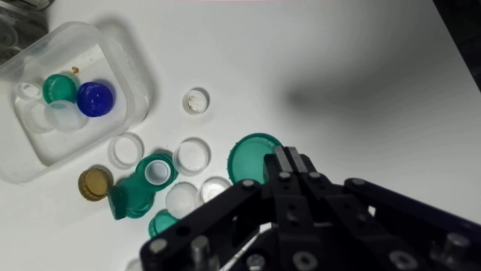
(1) What's the distance from my viewpoint to the dark blue cap at (x=94, y=93) (inches)? Tell me briefly.
Solution: About 11.7 inches from the camera.
(2) Is the green cap at (x=59, y=87) small enough across to fit a 1 inch opening?
Solution: No
(3) So how far is the brown cap at (x=96, y=181) from the green cap at (x=59, y=87) (inches)? Answer in a sentence.
Solution: That's roughly 4.7 inches.
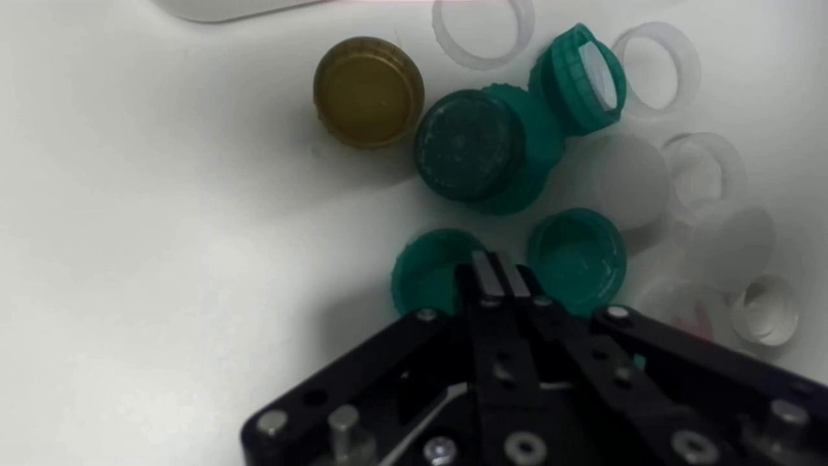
(4) What's the distance from my viewpoint to the green cap at (x=561, y=88) (inches)? Tell me briefly.
Solution: About 6.5 inches from the camera.
(5) Is the brown-gold lid small enough across to fit a 0.7 inches opening?
Solution: No
(6) So how far is the teal cap at (x=576, y=254) from the brown-gold lid at (x=369, y=91) (inches)? Answer in a sentence.
Solution: That's roughly 4.1 inches.
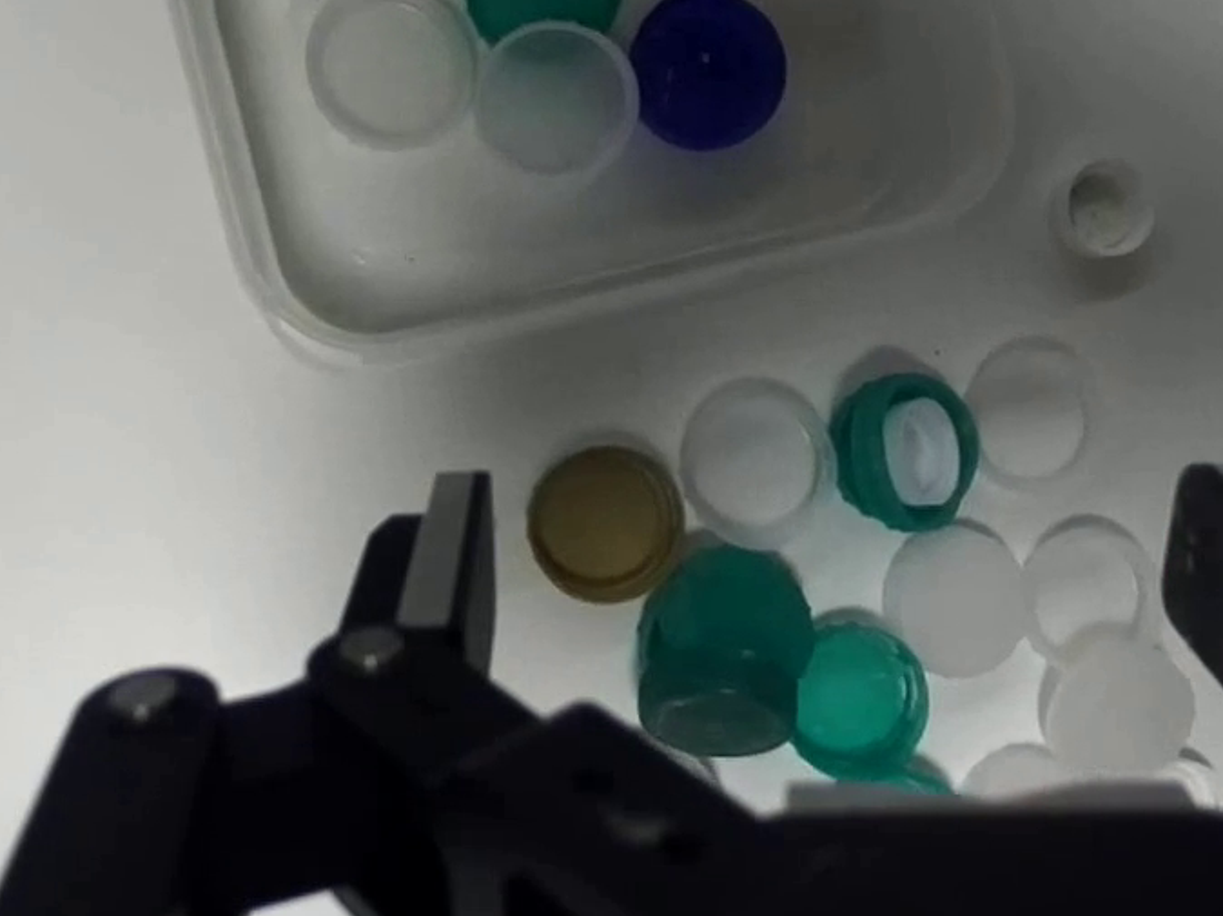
(7) What's the distance from my viewpoint to the dark blue cap at (x=710, y=58) (inches)? Tell me briefly.
Solution: About 12.5 inches from the camera.
(8) Is the brown cap at (x=605, y=503) small enough across to fit a 2.2 inches opening?
Solution: Yes
(9) So how far is the brown cap at (x=605, y=503) from the dark blue cap at (x=710, y=58) (inches)? Answer in a sentence.
Solution: That's roughly 4.6 inches.
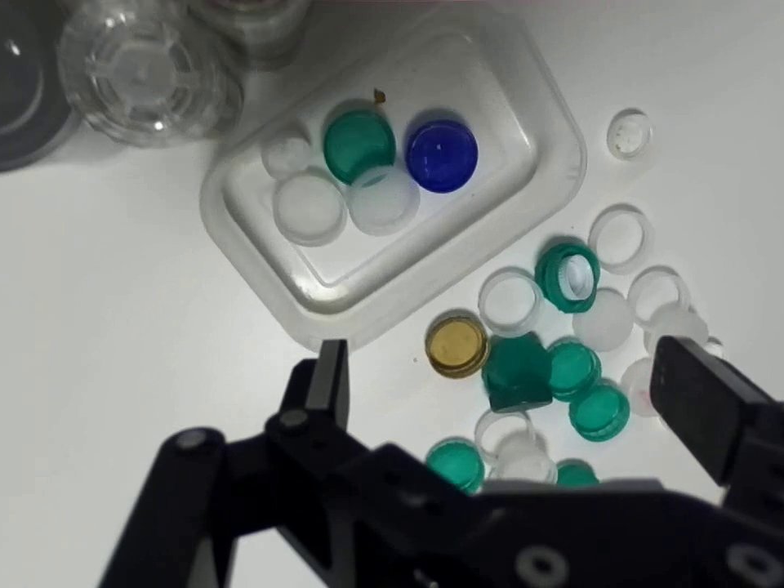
(10) What's the distance from my viewpoint to the green cap at (x=599, y=411) (inches)? Tell me briefly.
Solution: About 15.3 inches from the camera.
(11) Is the teal cap at (x=573, y=358) small enough across to fit a 0.54 inches opening?
Solution: No
(12) So how far is the green cap at (x=599, y=411) from the dark blue cap at (x=443, y=144) (inches)? Answer in a sentence.
Solution: That's roughly 8.5 inches.
